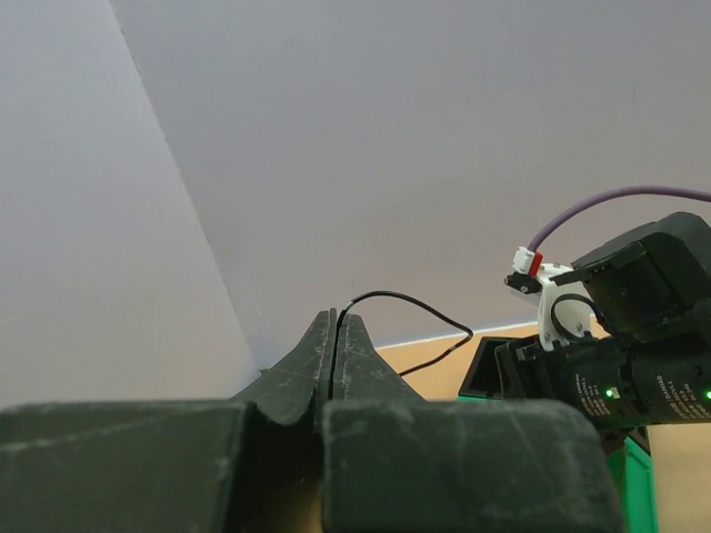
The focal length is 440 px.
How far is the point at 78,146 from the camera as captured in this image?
472 millimetres

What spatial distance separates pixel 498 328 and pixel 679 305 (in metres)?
0.48

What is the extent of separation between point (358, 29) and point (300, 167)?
0.20 meters

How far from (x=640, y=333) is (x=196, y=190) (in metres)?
0.61

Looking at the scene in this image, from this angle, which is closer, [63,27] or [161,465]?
[161,465]

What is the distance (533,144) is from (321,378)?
600 millimetres

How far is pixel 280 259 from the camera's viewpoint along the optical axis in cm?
70.3

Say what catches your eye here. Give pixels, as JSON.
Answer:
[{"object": "thin black cable", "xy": [431, 310]}]

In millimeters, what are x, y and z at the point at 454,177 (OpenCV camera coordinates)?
(139, -138, 625)

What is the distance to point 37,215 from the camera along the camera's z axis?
40.7cm

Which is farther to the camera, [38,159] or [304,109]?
[304,109]

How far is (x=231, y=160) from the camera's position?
642mm

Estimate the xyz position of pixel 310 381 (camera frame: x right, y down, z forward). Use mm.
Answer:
(-10, 22, 87)

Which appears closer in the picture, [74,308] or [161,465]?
[161,465]

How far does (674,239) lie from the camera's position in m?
0.23

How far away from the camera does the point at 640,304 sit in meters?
0.25

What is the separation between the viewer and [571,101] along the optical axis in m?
0.57

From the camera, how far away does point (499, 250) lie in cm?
66.5
